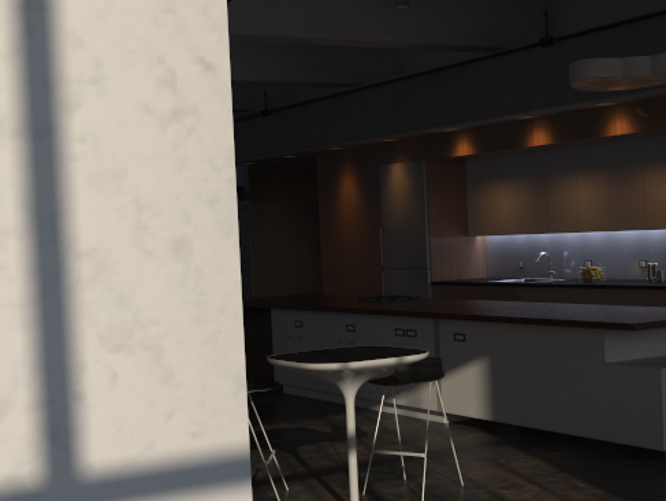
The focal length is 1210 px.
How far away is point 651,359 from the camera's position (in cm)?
843

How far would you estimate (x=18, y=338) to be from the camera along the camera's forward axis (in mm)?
1170

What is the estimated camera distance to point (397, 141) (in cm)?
1439

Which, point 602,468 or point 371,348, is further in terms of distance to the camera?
point 602,468

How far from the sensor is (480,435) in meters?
9.49

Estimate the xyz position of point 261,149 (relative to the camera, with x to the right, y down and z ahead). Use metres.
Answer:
(-0.95, -1.35, 16.39)

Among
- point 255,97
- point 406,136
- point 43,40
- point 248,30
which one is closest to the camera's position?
point 43,40

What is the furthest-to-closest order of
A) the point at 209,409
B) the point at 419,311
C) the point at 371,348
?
the point at 419,311 → the point at 371,348 → the point at 209,409

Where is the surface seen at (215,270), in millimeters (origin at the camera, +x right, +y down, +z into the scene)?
(-122, 21, 1272)

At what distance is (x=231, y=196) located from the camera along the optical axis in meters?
1.28

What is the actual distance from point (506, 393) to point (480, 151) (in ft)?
13.9

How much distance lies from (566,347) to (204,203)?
770 cm

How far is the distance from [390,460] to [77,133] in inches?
302

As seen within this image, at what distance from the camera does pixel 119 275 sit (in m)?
1.22

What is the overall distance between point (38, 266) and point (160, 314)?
13 cm

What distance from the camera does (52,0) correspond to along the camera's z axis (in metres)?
1.19

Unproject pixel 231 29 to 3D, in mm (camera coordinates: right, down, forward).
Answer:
(-897, -1961, 10866)

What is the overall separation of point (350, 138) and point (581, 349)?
6338 mm

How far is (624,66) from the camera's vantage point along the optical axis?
843cm

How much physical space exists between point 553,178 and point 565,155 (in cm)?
31

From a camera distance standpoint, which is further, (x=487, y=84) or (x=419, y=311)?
(x=487, y=84)

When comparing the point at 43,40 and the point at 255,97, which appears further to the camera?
the point at 255,97

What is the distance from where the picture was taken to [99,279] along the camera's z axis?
3.97 ft
